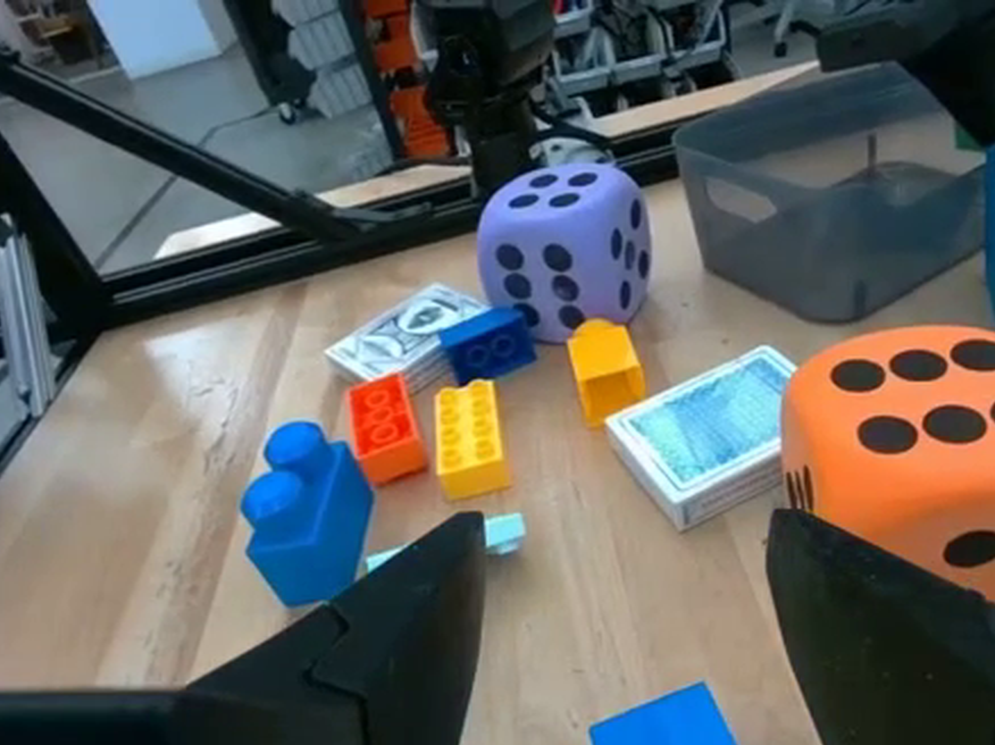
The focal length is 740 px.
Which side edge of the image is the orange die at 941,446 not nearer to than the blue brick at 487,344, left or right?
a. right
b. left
b. left
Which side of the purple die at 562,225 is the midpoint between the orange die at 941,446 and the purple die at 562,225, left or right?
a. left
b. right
b. right
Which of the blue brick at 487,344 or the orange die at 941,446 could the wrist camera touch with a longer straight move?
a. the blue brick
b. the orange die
a. the blue brick
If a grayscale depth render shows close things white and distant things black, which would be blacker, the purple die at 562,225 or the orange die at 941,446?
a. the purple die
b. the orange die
a. the purple die
